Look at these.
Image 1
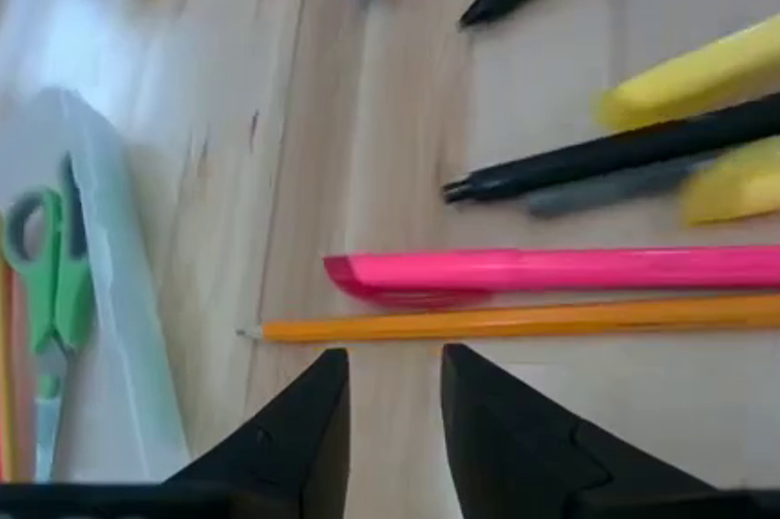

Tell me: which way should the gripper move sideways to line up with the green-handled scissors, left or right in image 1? left
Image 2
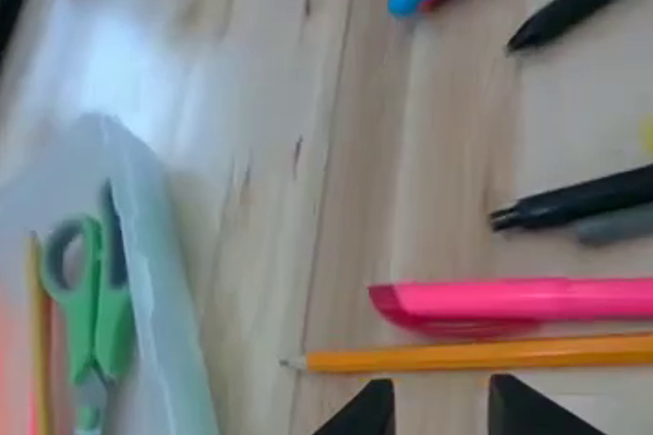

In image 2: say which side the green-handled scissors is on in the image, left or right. left
